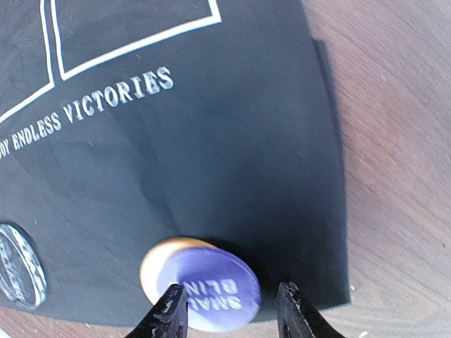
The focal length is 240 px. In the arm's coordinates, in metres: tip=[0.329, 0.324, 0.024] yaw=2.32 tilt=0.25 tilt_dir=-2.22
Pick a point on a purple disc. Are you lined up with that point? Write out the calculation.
Purple disc: at (221, 285)
Going straight down, the gripper lands at: (232, 296)
Error right in the picture ~ -0.004 m
Error up in the picture ~ 0.009 m
Picture right, in the arm's axes = (cos(yaw), sin(yaw)) = (cos(2.32), sin(2.32)) = (-0.681, 0.732)
Picture up, in the arm's axes = (-sin(yaw), cos(yaw)) = (-0.732, -0.681)
Move = error right * picture right + error up * picture up = -0.004 * (-0.681, 0.732) + 0.009 * (-0.732, -0.681) = (-0.004, -0.009) m
Target = tip + move = (0.329, 0.324) + (-0.004, -0.009) = (0.325, 0.315) m
Distance to move = sqrt((-0.004)**2 + (-0.009)**2) = 0.010 m
Lined up (within 0.02 m)? 0.010 < 0.02, so yes
